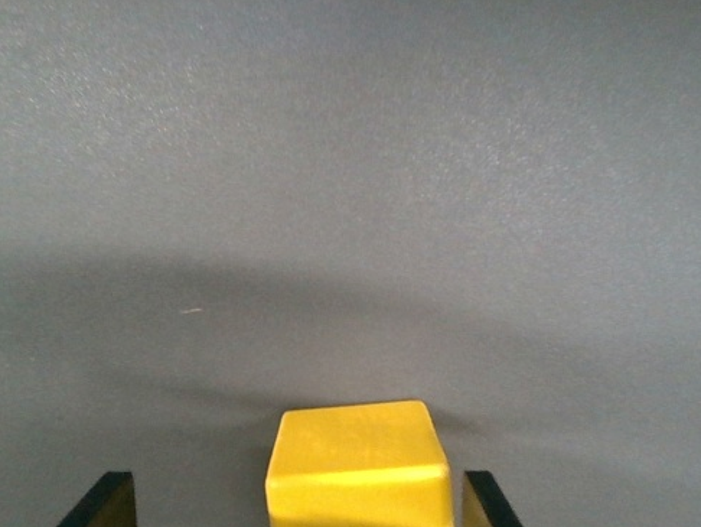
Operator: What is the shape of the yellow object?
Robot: The yellow object is block-shaped, with flat faces and slightly rounded edges.
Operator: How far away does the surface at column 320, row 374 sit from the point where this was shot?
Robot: 19 cm.
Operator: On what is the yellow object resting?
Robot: The yellow object is resting on a plain grey surface.
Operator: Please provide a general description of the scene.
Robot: A single yellow block sits on a plain grey surface, with its lower part cut off by the bottom edge of the image. The dark tips of two gripper fingers are visible on either side of it. The rest of the surface is largely empty, apart from soft shadows and a tiny pale speck.
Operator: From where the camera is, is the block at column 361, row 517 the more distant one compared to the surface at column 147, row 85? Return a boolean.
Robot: False
